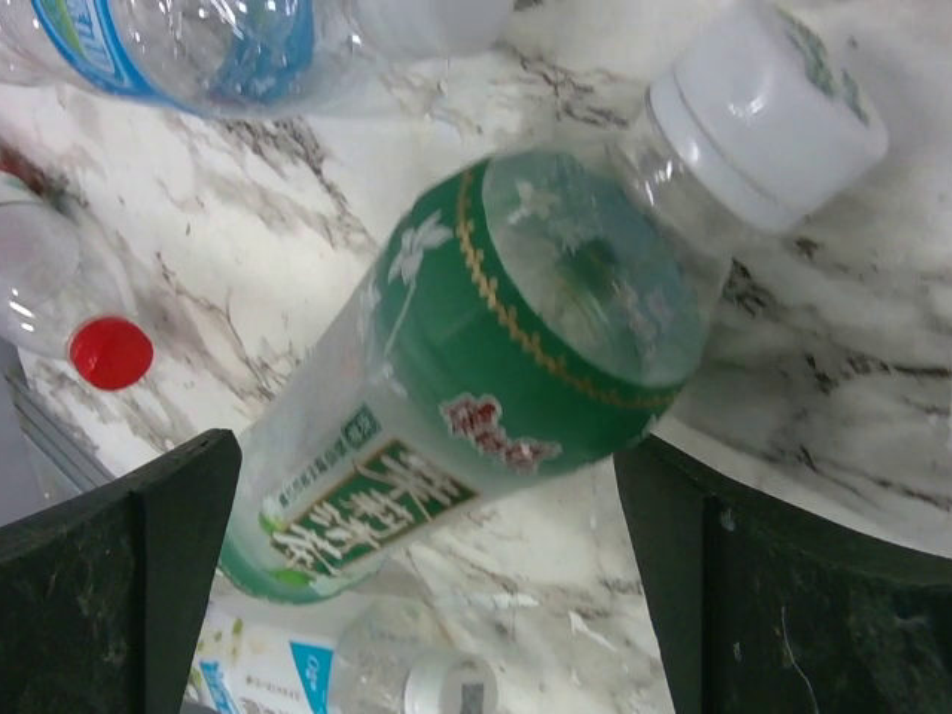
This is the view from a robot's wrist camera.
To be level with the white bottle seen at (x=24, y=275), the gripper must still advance 14.6 cm.
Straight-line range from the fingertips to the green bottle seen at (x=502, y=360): 5.2 cm.
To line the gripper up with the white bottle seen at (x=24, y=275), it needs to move 19.5 cm left.
